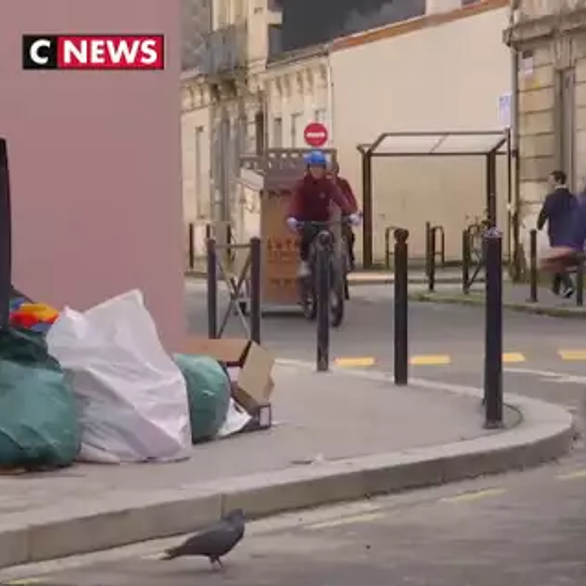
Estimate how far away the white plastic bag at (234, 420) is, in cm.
1103.9
